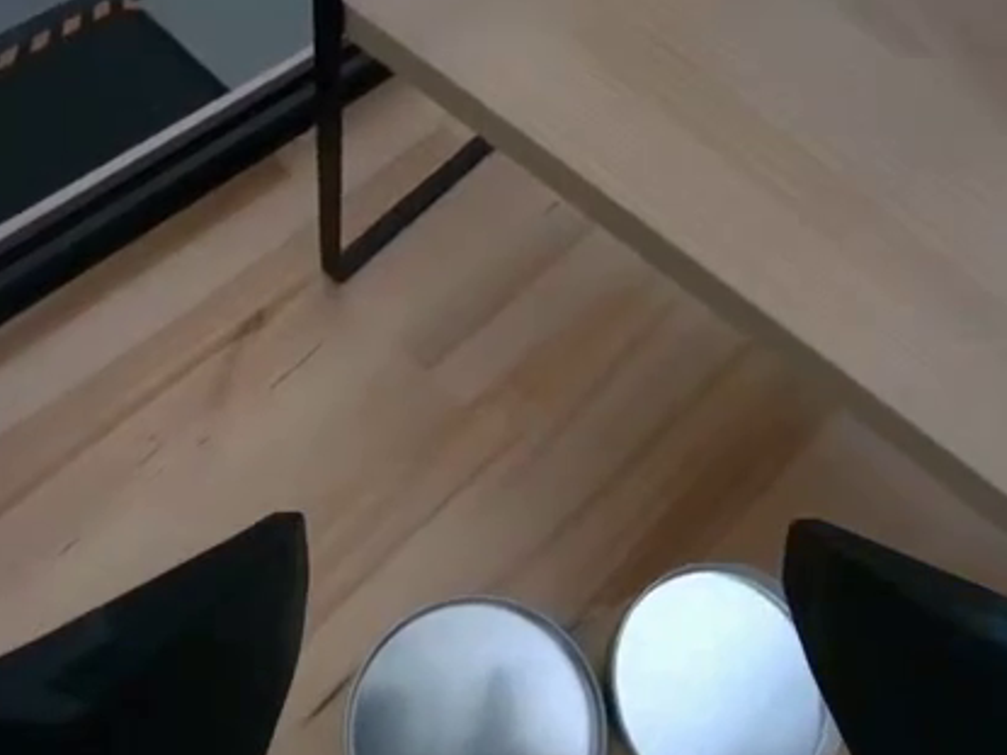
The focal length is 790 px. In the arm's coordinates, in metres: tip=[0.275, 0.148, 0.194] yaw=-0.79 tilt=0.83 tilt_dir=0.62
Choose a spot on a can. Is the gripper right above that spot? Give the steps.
Can: at (474, 700)
Spot straight below the gripper: (465, 683)
Error right in the picture: about 0.003 m
Error up in the picture: about -0.004 m
Picture right, in the arm's axes = (cos(yaw), sin(yaw)) = (cos(-0.79), sin(-0.79)) = (0.704, -0.710)
Picture up, in the arm's axes = (-sin(yaw), cos(yaw)) = (0.710, 0.704)
Move = error right * picture right + error up * picture up = 0.003 * (0.704, -0.710) + (-0.004) * (0.710, 0.704) = (-0.001, -0.005) m
Target = tip + move = (0.275, 0.148) + (-0.001, -0.005) = (0.274, 0.143) m
Length of the move = sqrt((-0.001)^2 + (-0.005)^2) = 0.005 m
Lined up (within 0.02 m)? 0.005 < 0.02, so yes
